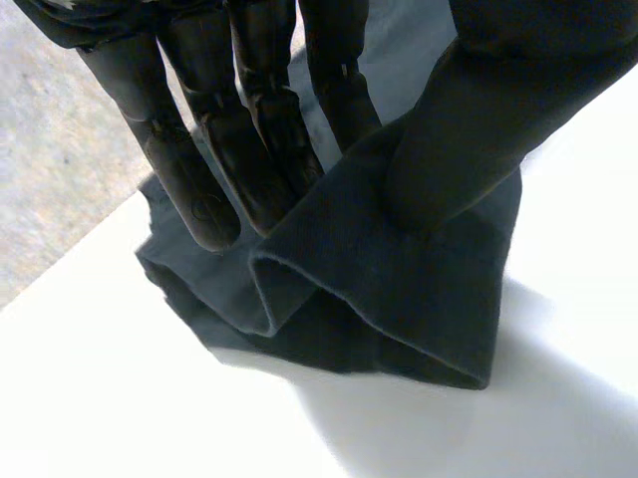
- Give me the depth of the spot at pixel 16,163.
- I'd estimate 55.2 centimeters.
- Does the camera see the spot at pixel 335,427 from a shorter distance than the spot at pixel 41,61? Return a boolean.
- true
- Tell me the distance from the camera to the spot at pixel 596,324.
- Approximately 19.6 centimeters.
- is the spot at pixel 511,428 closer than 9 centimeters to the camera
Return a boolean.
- false
